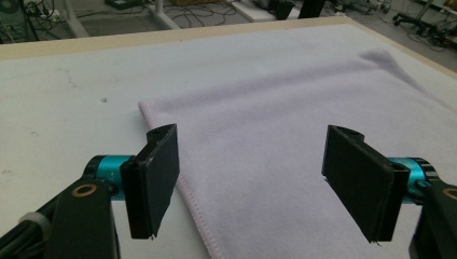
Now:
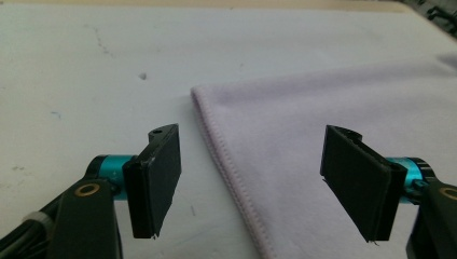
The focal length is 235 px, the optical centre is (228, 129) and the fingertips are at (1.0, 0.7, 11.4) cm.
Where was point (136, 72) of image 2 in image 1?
[98, 98]
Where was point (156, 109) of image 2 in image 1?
[114, 122]
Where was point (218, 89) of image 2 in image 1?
[160, 100]
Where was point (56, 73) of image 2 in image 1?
[35, 106]
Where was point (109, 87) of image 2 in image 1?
[77, 111]
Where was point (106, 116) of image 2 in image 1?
[74, 131]
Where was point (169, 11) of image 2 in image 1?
[127, 49]
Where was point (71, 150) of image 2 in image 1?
[47, 158]
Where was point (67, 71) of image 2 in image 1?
[43, 103]
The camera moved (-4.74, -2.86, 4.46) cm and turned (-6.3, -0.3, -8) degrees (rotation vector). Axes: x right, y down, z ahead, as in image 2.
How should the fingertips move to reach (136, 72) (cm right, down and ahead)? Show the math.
Same point in image 1: (98, 98)
Lens distortion: small
Corrected for the turn = (98, 98) rotated by (6.3, 0.3, 8) degrees = (104, 53)
Shift in x = 104 - 136 = -32 px
Pixels from centre = 104 - 228 = -124 px
Depth = (focal length * move right - pixels from centre * move ahead) / shift = (235 * (-4.74) - (-124) * 4.46) / (-32) = (-1113.9 - (-553.04)) / (-32) = -560.86 / (-32) = 17.5 cm
Right of the camera = (x - centre x) * depth / focal length = (136 - 228) * 17.5 / 235 = -6.9 cm
Down from the camera = (y - centre y) * depth / focal length = (72 - 129) * 17.5 / 235 = -4.2 cm
Offset = (right, down, depth) - fingertips = (-6.9, -4.2, 17.5) - (1.0, 0.7, 11.4) = (-7.9, -4.9, 6.1) cm
Between the fingers? no
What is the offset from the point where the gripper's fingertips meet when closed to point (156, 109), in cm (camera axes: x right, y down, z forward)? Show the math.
Same point in image 1: (114, 122)
Lens distortion: small
Corrected for the turn = (114, 122) rotated by (6.3, 0.3, 8) degrees = (118, 80)
Shift in x = 118 - 156 = -38 px
Pixels from centre = 118 - 228 = -110 px
Depth = (focal length * move right - pixels from centre * move ahead) / shift = (235 * (-4.74) - (-110) * 4.46) / (-38) = (-1113.9 - (-490.6)) / (-38) = -623.3 / (-38) = 16.4 cm
Right of the camera = (x - centre x) * depth / focal length = (156 - 228) * 16.4 / 235 = -5.0 cm
Down from the camera = (y - centre y) * depth / focal length = (109 - 129) * 16.4 / 235 = -1.4 cm
Offset = (right, down, depth) - fingertips = (-5.0, -1.4, 16.4) - (1.0, 0.7, 11.4) = (-6.0, -2.1, 5.0) cm
Between the fingers? no
